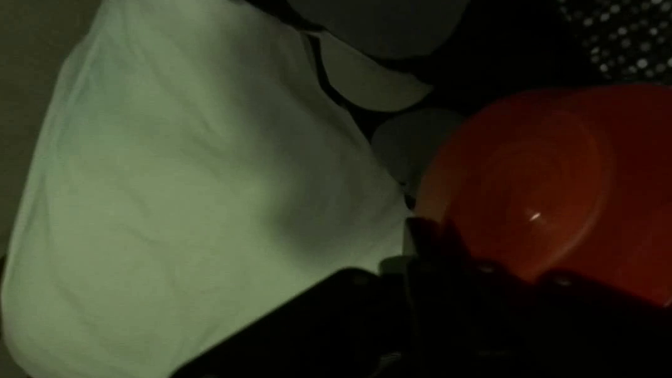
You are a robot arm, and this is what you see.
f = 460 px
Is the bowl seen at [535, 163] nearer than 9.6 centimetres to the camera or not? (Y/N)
N
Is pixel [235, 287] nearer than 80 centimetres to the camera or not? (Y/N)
Y
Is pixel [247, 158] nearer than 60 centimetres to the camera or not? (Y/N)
Y
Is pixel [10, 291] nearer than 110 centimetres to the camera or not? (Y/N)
Y
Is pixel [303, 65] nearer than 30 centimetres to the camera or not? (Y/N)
N
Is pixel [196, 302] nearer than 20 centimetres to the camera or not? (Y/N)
N
